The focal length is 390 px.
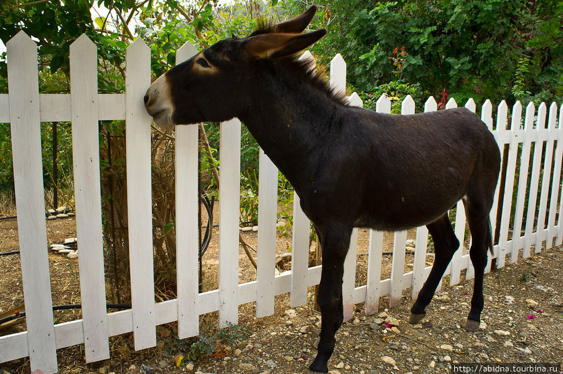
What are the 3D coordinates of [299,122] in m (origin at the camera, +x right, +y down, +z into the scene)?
(0.11, -0.37, 2.25)

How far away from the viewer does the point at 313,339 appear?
2.96m

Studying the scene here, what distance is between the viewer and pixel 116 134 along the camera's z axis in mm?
2666

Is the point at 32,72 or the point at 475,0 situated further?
the point at 475,0

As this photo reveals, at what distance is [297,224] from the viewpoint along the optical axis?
302cm

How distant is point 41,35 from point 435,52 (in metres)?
6.13

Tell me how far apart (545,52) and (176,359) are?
7.48 metres

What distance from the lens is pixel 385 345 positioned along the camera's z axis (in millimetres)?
2930

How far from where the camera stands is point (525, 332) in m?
3.16

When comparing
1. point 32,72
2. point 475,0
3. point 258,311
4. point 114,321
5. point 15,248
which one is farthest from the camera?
point 475,0

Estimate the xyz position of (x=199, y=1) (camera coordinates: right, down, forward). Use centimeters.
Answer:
(-76, -172, 366)

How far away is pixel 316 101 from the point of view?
233 cm

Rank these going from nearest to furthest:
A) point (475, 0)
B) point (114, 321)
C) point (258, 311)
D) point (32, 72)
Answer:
point (32, 72), point (114, 321), point (258, 311), point (475, 0)

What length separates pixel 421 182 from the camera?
2.50 m

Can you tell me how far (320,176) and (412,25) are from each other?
18.4 ft

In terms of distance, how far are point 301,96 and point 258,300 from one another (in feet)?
5.13

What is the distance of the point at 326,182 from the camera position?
222 cm

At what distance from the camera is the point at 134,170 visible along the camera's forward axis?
7.73ft

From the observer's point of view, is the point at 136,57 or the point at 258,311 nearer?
the point at 136,57

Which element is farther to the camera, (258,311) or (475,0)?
(475,0)

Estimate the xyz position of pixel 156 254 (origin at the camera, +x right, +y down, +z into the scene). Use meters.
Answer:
(-0.93, 0.50, 2.93)

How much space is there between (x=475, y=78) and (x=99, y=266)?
21.3ft

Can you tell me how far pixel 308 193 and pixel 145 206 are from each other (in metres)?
1.01
